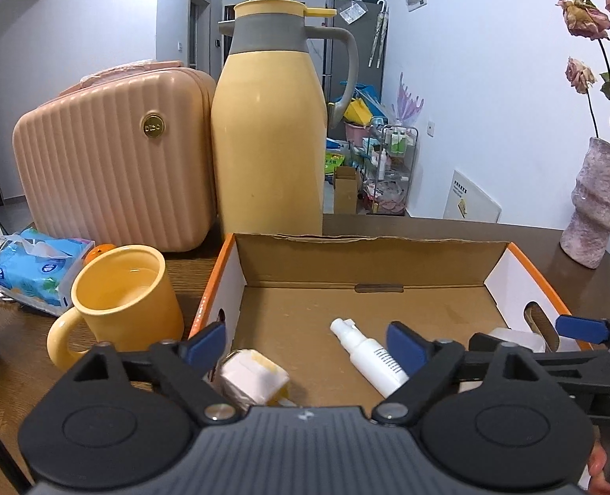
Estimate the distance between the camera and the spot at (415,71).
It's 167.9cm away.

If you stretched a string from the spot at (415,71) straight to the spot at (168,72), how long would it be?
Somewhere around 198.7cm.

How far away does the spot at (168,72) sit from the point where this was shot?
The camera is 24.6cm from the spot at (168,72).

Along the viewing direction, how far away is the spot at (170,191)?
It's about 31.0cm away.

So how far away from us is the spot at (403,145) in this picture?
173.3cm or so.

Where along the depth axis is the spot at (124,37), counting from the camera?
Maybe 167.9cm.

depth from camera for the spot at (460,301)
That's 31.3cm.

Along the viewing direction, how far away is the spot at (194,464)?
The spot at (194,464) sits about 4.0cm away.

